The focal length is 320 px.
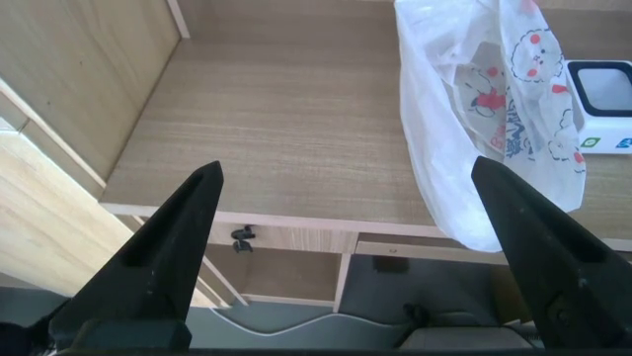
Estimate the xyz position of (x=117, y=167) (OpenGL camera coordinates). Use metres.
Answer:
(-0.253, 0.021, -0.422)

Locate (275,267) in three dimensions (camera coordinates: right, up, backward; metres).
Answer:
(-0.117, -0.241, -0.960)

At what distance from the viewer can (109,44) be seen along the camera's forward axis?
0.405 m

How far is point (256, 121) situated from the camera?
0.467 metres

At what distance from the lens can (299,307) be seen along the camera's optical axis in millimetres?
1024

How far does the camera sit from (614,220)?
38.6 centimetres

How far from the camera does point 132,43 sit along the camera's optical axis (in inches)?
17.75

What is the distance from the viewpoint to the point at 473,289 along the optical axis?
1.052 m

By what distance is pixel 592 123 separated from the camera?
400 mm

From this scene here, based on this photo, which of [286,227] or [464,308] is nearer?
[286,227]

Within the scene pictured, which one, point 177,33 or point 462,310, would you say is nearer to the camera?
point 177,33

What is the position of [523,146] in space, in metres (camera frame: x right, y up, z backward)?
(0.251, 0.045, -0.399)

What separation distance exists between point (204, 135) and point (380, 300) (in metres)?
0.805

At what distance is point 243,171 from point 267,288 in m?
0.597

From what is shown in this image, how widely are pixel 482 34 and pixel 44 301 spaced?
1.386 metres

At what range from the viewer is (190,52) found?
1.817ft

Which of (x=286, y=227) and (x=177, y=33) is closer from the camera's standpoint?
(x=286, y=227)

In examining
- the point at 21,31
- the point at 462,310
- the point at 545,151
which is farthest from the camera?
the point at 462,310

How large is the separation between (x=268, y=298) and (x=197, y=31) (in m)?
0.703

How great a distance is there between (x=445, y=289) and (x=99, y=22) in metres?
1.077

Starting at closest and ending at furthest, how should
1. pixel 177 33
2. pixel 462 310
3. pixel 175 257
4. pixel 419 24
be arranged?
pixel 175 257, pixel 419 24, pixel 177 33, pixel 462 310

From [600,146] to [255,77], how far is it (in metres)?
0.486

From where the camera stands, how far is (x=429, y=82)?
34.0 cm
